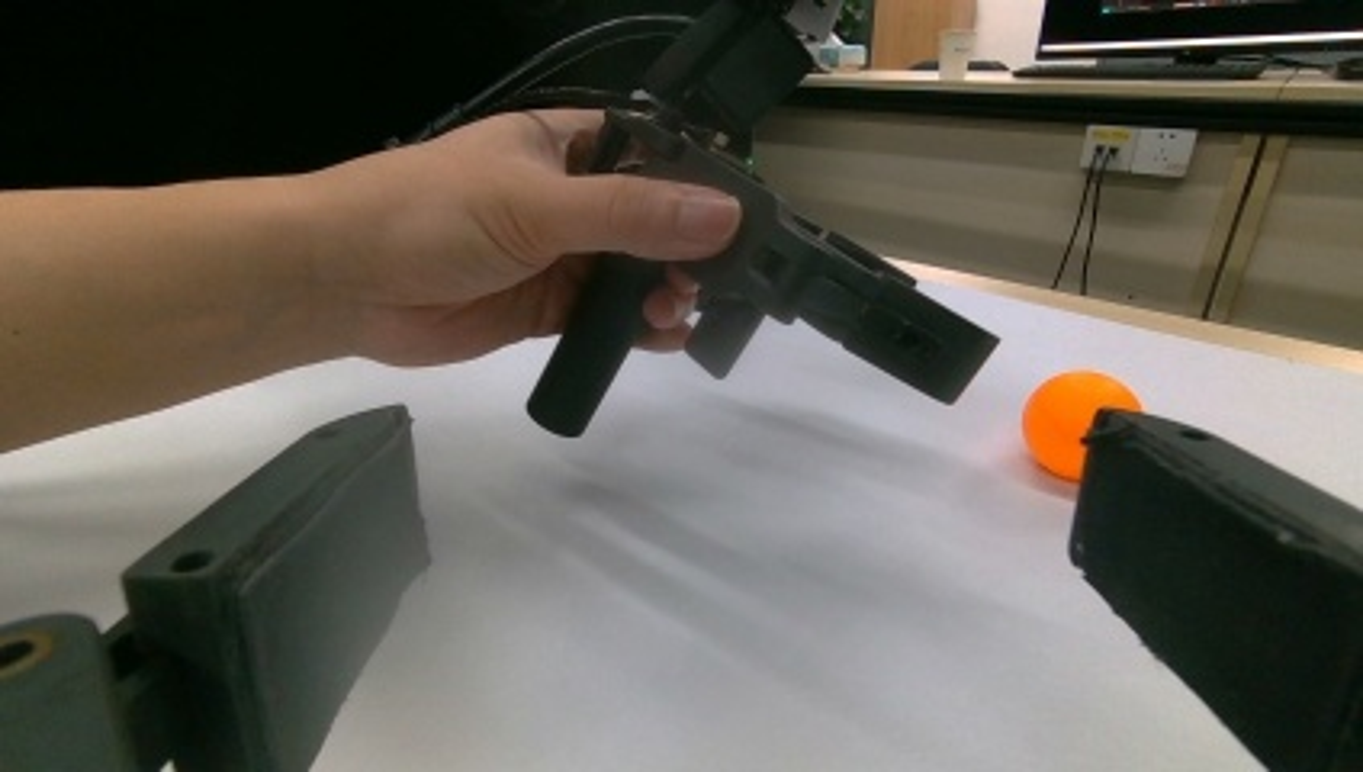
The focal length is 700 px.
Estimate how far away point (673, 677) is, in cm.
18.4
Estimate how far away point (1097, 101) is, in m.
1.291
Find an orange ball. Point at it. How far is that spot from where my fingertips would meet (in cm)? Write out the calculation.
Where the fingertips would meet: at (735, 426), depth ≈ 11.2 cm
Orange ball: at (1065, 400), depth ≈ 24.7 cm
Forward = object depth - fingertip depth = 24.7 - 11.2 = 13.5 cm
Right of the fingertips ≈ 12.8 cm
Down from the fingertips ≈ -0.1 cm
Total distance = √(forward² + right² + down²) = √(13.5² + 12.8² + (-0.1)²) = 18.6 cm
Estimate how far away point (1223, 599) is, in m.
0.072
